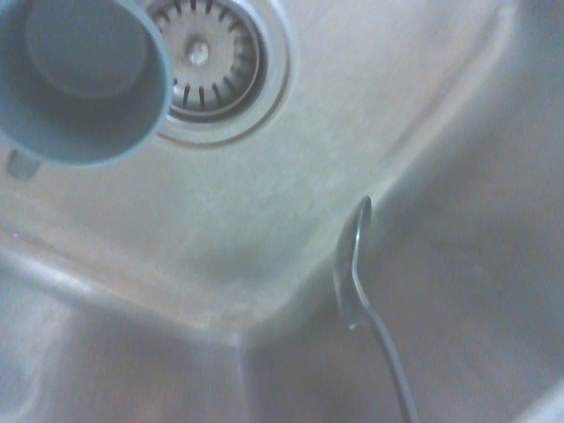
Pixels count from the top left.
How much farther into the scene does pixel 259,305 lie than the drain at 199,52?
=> Approximately 8.7 cm.
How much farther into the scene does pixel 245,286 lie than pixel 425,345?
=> Approximately 10.7 cm.
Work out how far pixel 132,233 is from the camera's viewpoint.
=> Approximately 38.9 cm.
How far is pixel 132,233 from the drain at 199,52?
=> Approximately 13.9 cm.
